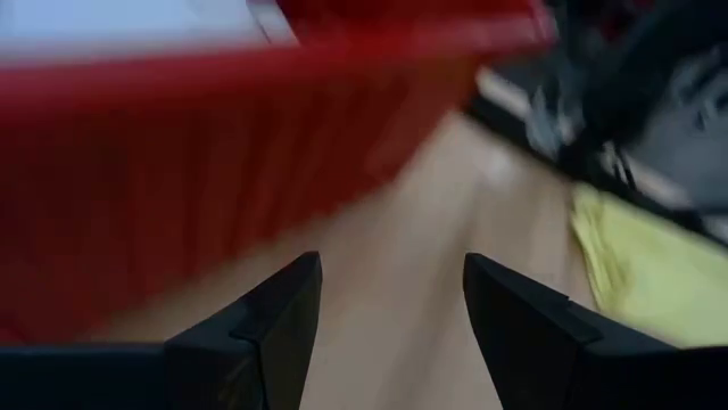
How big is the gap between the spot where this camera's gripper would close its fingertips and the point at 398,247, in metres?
0.27

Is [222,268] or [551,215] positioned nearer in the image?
[222,268]

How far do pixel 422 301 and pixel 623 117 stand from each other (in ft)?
1.26

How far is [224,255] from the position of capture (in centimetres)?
27.0

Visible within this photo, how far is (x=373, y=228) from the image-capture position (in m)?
0.38

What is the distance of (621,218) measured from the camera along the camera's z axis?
48.3 cm

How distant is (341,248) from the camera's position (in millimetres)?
353

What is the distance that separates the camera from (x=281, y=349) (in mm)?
68

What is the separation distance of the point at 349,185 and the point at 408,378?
0.17 meters

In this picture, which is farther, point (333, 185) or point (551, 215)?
point (551, 215)

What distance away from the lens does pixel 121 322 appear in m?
0.25

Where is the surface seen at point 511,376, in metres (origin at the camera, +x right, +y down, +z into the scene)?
(0.032, 0.037, 0.081)

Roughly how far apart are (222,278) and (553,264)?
0.37 metres

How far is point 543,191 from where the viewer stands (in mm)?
524

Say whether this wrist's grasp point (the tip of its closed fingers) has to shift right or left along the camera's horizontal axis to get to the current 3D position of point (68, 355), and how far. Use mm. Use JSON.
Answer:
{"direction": "left", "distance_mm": 38}

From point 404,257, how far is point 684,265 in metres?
0.37

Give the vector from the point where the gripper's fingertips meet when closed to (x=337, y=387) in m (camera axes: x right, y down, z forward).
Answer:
(-0.032, 0.115, 0.166)

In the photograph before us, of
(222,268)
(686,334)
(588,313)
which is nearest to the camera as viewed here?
(588,313)

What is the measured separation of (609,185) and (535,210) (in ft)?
0.51

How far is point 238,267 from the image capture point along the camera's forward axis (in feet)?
1.00

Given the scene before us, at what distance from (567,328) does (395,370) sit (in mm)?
259

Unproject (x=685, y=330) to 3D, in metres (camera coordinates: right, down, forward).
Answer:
(0.349, 0.134, 0.399)

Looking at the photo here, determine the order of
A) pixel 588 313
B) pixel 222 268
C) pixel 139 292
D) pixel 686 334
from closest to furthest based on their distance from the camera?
pixel 588 313 → pixel 139 292 → pixel 222 268 → pixel 686 334

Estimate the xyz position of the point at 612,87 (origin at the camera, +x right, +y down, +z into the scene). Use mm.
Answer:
(324, -160, 481)

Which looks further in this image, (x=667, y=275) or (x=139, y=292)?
(x=667, y=275)

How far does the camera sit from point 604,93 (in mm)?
491

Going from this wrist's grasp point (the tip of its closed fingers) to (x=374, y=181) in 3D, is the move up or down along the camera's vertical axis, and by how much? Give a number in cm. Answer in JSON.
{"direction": "up", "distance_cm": 4.4}
